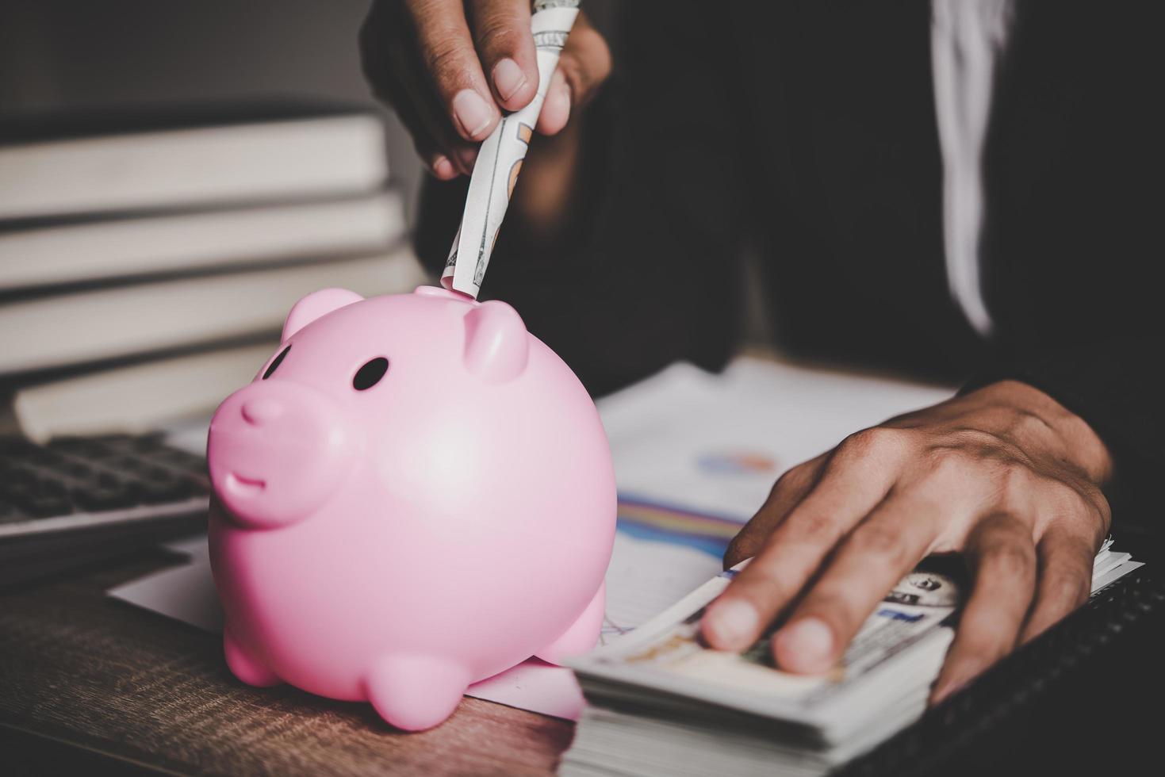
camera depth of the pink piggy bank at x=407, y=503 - 46.5 centimeters.
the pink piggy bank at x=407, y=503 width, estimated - 13.0 centimeters.
